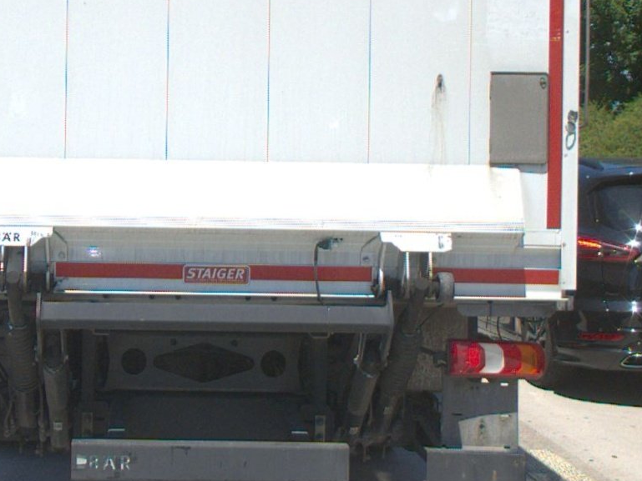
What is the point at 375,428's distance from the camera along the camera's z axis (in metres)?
5.06

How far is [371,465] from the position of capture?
23.3 ft

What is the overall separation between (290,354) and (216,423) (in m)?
1.10

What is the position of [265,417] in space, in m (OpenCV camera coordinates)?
(-0.22, 0.65, 5.28)

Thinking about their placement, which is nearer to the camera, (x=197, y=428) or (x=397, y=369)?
(x=197, y=428)

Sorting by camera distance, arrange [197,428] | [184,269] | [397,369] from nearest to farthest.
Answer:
[184,269] < [197,428] < [397,369]

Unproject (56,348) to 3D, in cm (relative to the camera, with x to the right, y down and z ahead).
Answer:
(-134, 52, 678)

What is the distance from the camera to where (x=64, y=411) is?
4.83 m

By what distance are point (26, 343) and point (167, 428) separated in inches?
72.0

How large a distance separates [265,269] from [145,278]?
0.41 meters

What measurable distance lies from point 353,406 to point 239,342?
2.14ft

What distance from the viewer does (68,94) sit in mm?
4739

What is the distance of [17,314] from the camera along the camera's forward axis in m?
6.79

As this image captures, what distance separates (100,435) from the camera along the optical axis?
5072 mm

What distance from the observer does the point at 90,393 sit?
503 cm

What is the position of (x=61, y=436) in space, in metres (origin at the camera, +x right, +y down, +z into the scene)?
(-0.97, 0.70, 4.99)

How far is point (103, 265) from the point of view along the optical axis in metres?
4.57

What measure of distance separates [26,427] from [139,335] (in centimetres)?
55

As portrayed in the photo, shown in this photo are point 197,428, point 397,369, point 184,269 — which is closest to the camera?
point 184,269

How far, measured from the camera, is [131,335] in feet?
16.4

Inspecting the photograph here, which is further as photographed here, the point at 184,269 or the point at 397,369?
the point at 397,369

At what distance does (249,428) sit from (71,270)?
1044 mm
